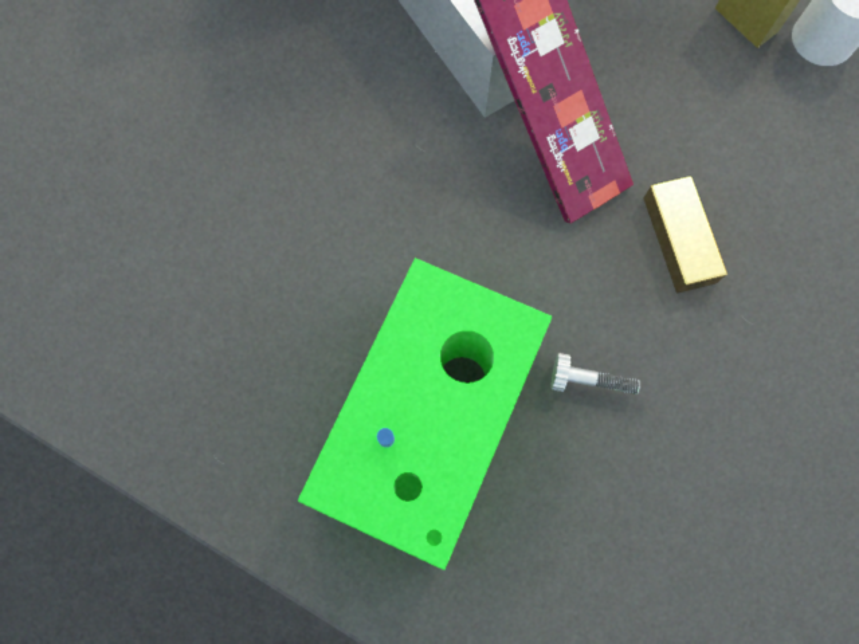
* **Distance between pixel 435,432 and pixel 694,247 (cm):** 17.4
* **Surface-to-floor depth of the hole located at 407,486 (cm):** 1.8
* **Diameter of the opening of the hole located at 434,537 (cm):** 0.7
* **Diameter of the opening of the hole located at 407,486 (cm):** 1.3
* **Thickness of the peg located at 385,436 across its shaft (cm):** 0.7
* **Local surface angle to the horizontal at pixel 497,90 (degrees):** 90
